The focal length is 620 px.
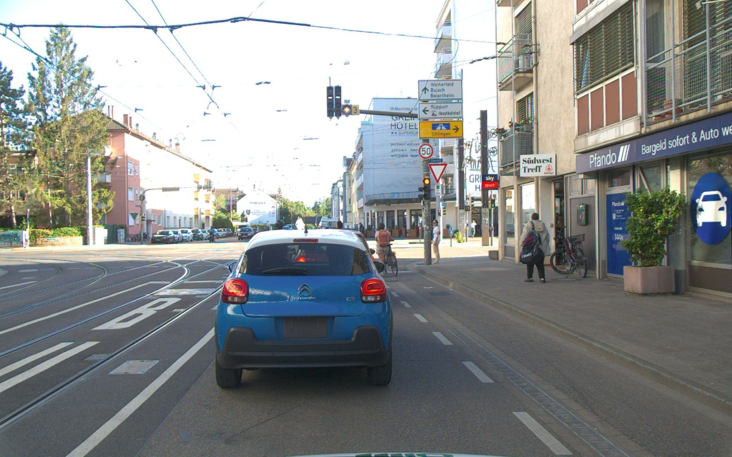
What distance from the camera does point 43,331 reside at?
9.27 m

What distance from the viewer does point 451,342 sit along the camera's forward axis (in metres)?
8.43

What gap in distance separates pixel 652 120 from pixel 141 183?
70931 millimetres

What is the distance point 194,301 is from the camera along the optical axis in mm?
12768

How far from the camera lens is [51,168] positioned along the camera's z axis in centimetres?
5654

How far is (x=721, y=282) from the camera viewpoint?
10.6 m

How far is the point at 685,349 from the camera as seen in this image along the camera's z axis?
22.6 ft

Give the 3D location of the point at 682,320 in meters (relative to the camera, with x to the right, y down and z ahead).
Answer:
(4.29, 1.27, 8.52)

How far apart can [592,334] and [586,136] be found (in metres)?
7.33

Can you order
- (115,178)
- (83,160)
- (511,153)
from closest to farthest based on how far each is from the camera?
(511,153)
(83,160)
(115,178)

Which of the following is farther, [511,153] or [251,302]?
[511,153]

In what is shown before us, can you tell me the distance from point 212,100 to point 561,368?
1545cm

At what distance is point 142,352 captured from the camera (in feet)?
25.1

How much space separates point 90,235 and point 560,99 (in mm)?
52666

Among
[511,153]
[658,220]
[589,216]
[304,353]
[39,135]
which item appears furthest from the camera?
[39,135]

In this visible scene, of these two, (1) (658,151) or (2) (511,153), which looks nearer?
(1) (658,151)

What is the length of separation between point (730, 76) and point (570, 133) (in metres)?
7.30

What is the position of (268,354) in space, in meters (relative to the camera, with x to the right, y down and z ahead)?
(-0.92, 1.09, 5.42)

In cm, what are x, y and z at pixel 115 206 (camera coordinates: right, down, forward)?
(-2853, -197, 6844)

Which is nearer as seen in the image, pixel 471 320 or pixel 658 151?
pixel 471 320

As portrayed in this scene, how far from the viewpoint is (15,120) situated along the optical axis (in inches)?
2265

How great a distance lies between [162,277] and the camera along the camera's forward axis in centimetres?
1882

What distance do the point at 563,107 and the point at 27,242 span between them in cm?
5228
